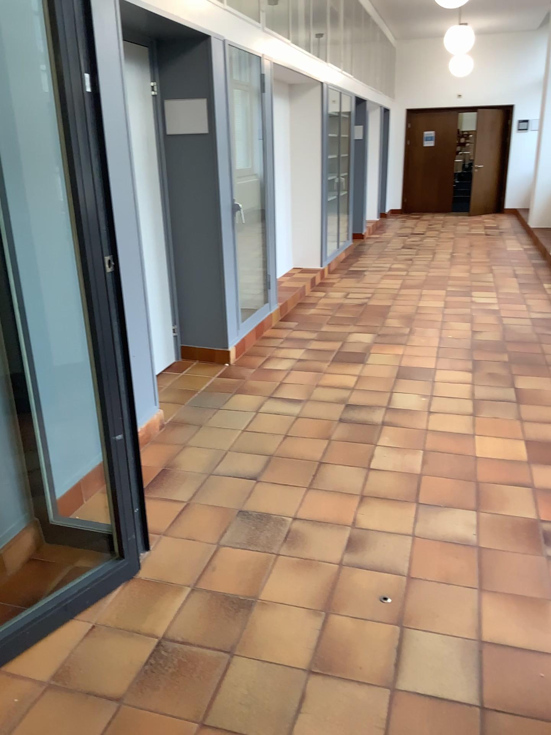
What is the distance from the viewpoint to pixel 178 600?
214 cm

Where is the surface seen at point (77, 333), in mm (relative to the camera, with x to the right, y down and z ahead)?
(-861, -115, 2666)

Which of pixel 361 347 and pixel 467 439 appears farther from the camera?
pixel 361 347

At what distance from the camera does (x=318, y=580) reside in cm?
223

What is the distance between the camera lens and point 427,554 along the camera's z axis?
2.35 meters

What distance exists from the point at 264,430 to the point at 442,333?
216 cm

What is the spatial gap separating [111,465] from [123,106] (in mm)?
1789

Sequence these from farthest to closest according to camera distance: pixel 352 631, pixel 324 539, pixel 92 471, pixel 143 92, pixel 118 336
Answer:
pixel 143 92, pixel 92 471, pixel 324 539, pixel 118 336, pixel 352 631

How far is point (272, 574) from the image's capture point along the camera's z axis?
7.45ft

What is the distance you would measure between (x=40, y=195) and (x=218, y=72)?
2100mm

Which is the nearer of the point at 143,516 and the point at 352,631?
the point at 352,631

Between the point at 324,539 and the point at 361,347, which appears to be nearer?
the point at 324,539

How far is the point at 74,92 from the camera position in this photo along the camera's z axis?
1753 mm

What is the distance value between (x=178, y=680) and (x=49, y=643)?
0.46 meters

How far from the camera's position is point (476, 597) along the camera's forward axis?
211 centimetres

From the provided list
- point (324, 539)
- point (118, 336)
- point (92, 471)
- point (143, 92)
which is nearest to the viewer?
point (118, 336)

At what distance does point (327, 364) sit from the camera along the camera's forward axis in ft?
14.4

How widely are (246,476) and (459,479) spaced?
1.00 metres

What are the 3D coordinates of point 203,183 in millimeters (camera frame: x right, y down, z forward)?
(-480, -1195, 4148)

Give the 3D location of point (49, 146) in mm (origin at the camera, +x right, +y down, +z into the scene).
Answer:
(-829, -782, 2240)

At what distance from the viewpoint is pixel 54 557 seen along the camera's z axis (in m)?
2.41

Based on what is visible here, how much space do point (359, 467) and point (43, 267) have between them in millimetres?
1713

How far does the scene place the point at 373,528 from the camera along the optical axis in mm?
2523
